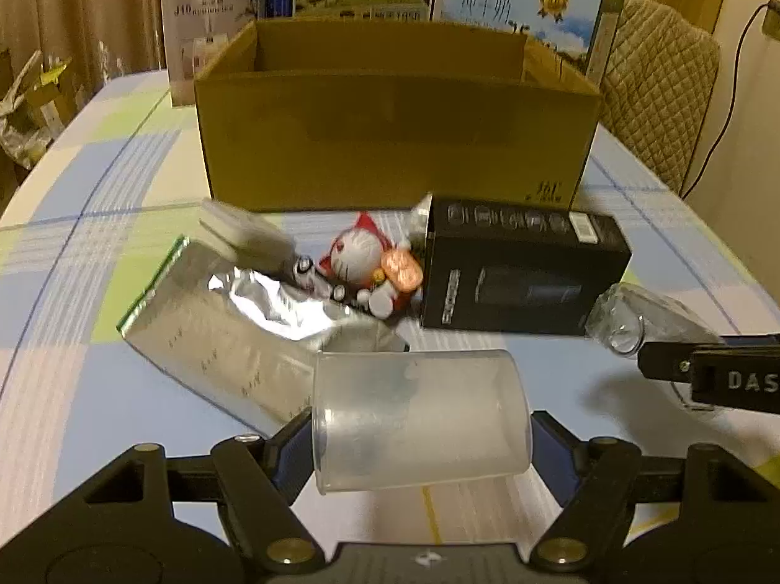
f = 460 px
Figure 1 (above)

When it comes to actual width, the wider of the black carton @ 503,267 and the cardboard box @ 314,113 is the cardboard box.
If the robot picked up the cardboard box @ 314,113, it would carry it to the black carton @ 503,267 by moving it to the right in the frame.
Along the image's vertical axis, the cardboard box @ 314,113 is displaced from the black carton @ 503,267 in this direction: up.
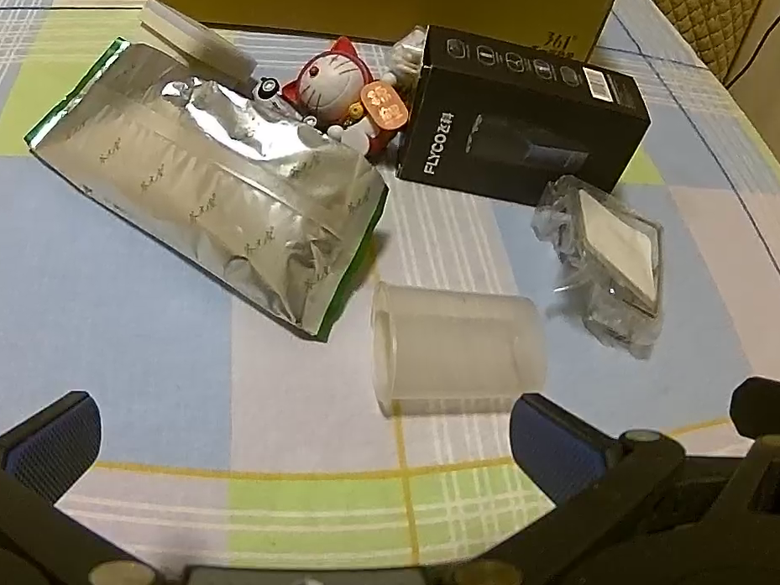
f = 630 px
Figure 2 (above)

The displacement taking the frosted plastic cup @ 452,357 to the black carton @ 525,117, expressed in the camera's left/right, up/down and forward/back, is 5.1 centimeters right, 11.3 centimeters up and 4.8 centimeters forward.
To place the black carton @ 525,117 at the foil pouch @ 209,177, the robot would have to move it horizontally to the left in the image.
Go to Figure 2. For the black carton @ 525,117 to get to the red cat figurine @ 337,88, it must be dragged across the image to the left.
